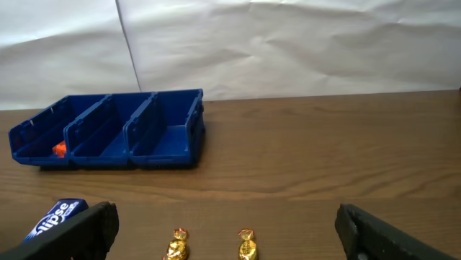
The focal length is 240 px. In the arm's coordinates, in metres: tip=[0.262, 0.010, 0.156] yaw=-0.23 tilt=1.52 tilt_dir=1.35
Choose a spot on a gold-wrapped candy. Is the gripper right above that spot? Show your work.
Gold-wrapped candy: pixel (247, 250)
Going straight down, the gripper lands: below the picture
Error right in the picture: about 0.004 m
Error up in the picture: about 0.080 m
Picture right, in the arm's axes = (cos(yaw), sin(yaw)) = (cos(-0.23), sin(-0.23)) = (0.974, -0.228)
Picture up, in the arm's axes = (-sin(yaw), cos(yaw)) = (0.228, 0.974)
Move = error right * picture right + error up * picture up = 0.004 * (0.974, -0.228) + 0.080 * (0.228, 0.974) = (0.022, 0.077) m
Goal = tip + move = (0.262, 0.010) + (0.022, 0.077) = (0.284, 0.087) m
Length of the move = sqrt(0.022^2 + 0.077^2) = 0.080 m
Lined up (within 0.02 m)? 0.080 >= 0.02, so no
